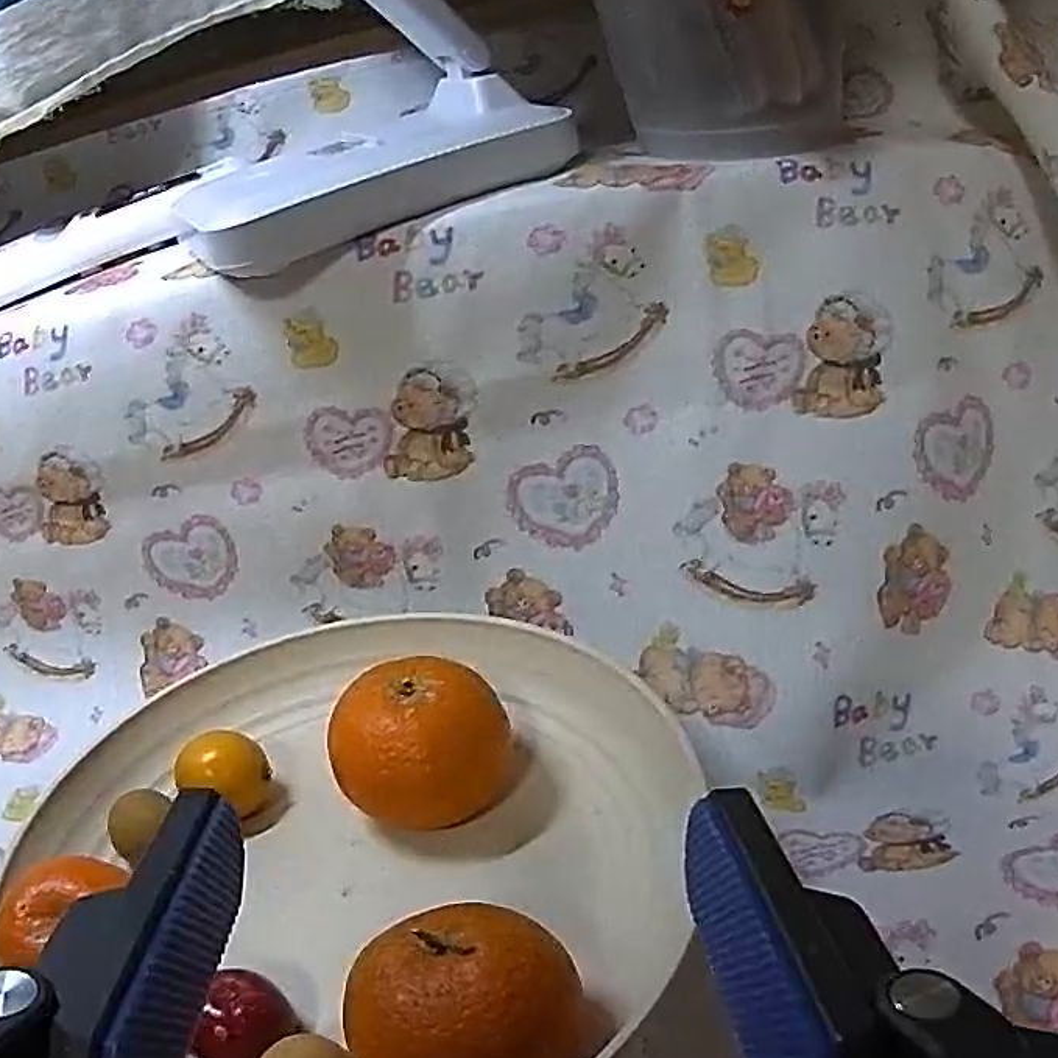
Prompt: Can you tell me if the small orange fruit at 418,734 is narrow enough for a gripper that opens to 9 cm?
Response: yes

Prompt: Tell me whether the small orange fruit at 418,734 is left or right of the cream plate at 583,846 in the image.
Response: left

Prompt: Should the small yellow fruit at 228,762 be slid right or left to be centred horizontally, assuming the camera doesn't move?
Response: right

